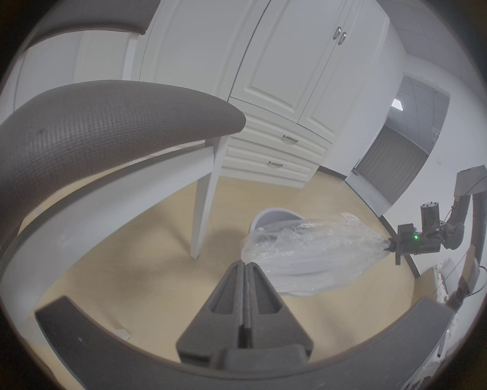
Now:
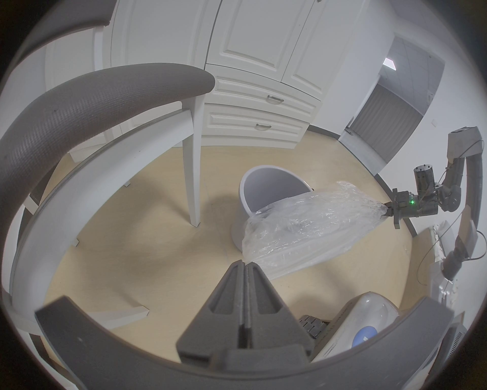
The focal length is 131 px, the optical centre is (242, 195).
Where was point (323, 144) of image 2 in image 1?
[331, 185]
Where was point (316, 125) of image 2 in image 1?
[326, 166]
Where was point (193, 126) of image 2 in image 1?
[213, 164]
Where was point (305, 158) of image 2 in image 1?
[313, 198]
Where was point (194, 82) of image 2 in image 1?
[226, 121]
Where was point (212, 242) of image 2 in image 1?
[209, 277]
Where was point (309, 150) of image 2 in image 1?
[317, 190]
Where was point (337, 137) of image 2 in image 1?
[344, 178]
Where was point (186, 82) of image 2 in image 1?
[218, 120]
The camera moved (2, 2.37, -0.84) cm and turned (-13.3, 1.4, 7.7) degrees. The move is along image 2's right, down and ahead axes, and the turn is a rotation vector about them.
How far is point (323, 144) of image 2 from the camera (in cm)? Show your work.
Same point in image 1: (331, 185)
Lens distortion: too large to triangulate
Estimated depth ≈ 143.0 cm
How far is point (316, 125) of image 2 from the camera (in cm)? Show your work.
Same point in image 1: (326, 166)
Lens distortion: too large to triangulate
Estimated depth ≈ 155.2 cm
